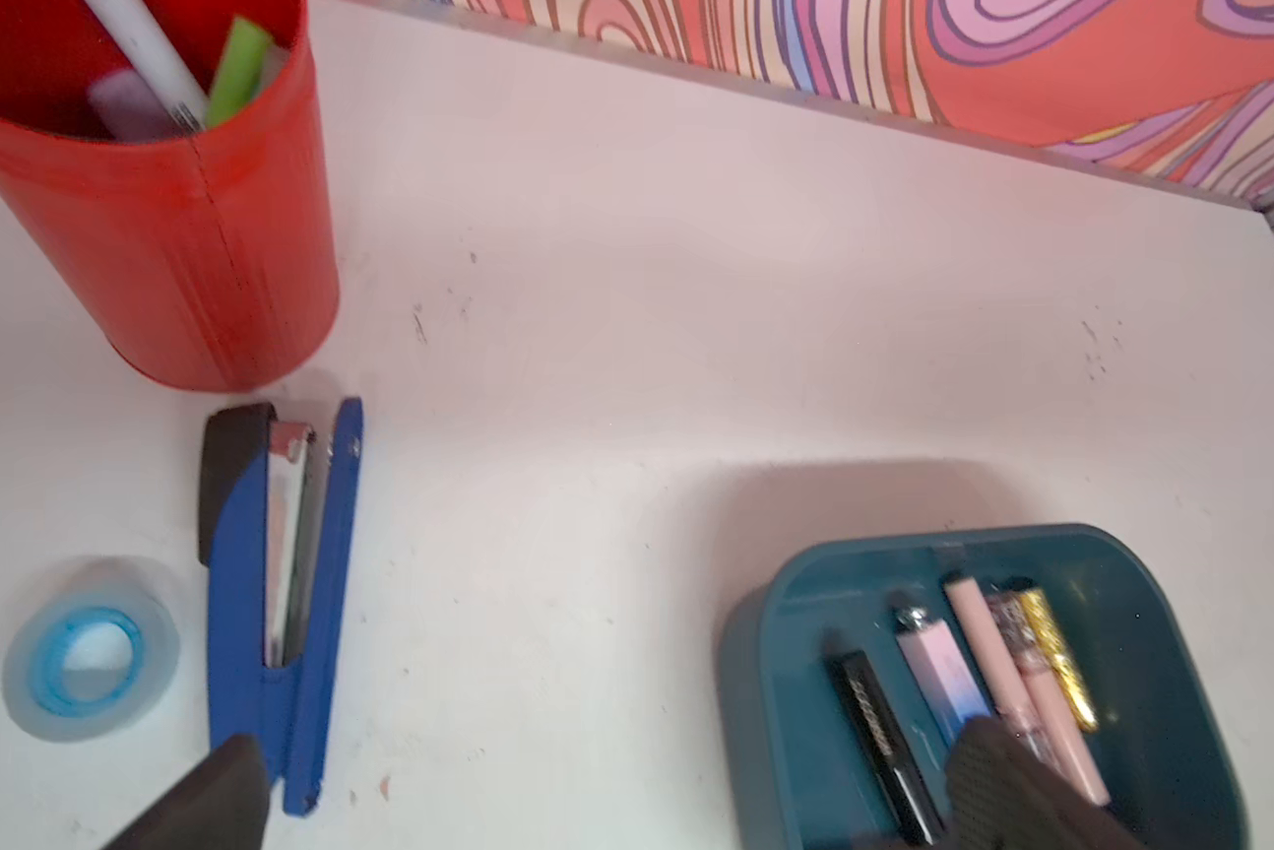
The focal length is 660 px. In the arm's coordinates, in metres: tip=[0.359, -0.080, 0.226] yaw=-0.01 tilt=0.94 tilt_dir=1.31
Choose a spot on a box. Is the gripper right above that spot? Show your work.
Box: pixel (752, 657)
Going straight down, the gripper lands at: (421, 742)
Error right in the image ≈ 0.126 m
Error up in the image ≈ 0.030 m
Image right, in the arm's axes = (cos(yaw), sin(yaw)) = (cos(-0.01), sin(-0.01)) = (1.000, -0.010)
Image up, in the arm's axes = (-sin(yaw), cos(yaw)) = (0.010, 1.000)
Move = error right × image right + error up × image up = 0.126 × (1.000, -0.010) + 0.030 × (0.010, 1.000) = (0.126, 0.029) m
Target = tip + move = (0.359, -0.080) + (0.126, 0.029) = (0.485, -0.051) m
Distance to move = √(0.126² + 0.029²) = 0.129 m
Lined up (within 0.02 m)? 0.129 ≥ 0.02, so no
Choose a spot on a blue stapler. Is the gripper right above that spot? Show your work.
Blue stapler: pixel (273, 615)
Going straight down, the gripper lands at: (421, 742)
Error right in the image ≈ -0.062 m
Error up in the image ≈ 0.043 m
Image right, in the arm's axes = (cos(yaw), sin(yaw)) = (cos(-0.01), sin(-0.01)) = (1.000, -0.010)
Image up, in the arm's axes = (-sin(yaw), cos(yaw)) = (0.010, 1.000)
Move = error right × image right + error up × image up = -0.062 × (1.000, -0.010) + 0.043 × (0.010, 1.000) = (-0.062, 0.044) m
Target = tip + move = (0.359, -0.080) + (-0.062, 0.044) = (0.297, -0.036) m
Distance to move = √((-0.062)² + 0.044²) = 0.076 m
Lined up (within 0.02 m)? 0.076 ≥ 0.02, so no
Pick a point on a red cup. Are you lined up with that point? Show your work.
Red cup: pixel (125, 153)
Going straight down, the gripper lands at: (421, 742)
Error right in the image ≈ -0.105 m
Error up in the image ≈ 0.134 m
Image right, in the arm's axes = (cos(yaw), sin(yaw)) = (cos(-0.01), sin(-0.01)) = (1.000, -0.010)
Image up, in the arm's axes = (-sin(yaw), cos(yaw)) = (0.010, 1.000)
Move = error right × image right + error up × image up = -0.105 × (1.000, -0.010) + 0.134 × (0.010, 1.000) = (-0.104, 0.135) m
Target = tip + move = (0.359, -0.080) + (-0.104, 0.135) = (0.255, 0.055) m
Distance to move = √((-0.104)² + 0.135²) = 0.170 m
Lined up (within 0.02 m)? 0.170 ≥ 0.02, so no
